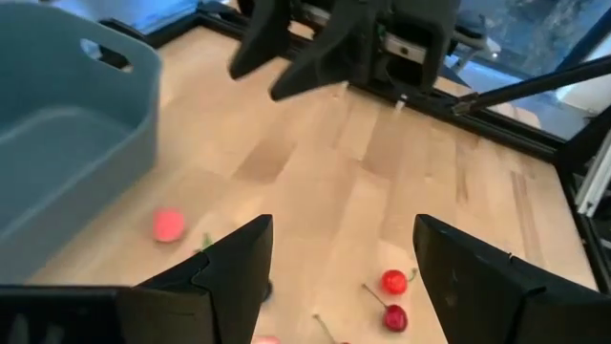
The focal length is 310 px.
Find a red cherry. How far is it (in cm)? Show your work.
Position in the image: (393, 281)
Edges: (381, 282), (407, 282)
Size in pixels = 407 - 381 = 26 px
Physical size: about 2.5 cm
Distance = focal length * physical size / size in pixels = 310 * 2.5 / 26 = 29.8 cm
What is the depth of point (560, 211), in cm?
46.8
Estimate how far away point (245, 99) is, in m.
0.478
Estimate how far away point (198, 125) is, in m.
0.417
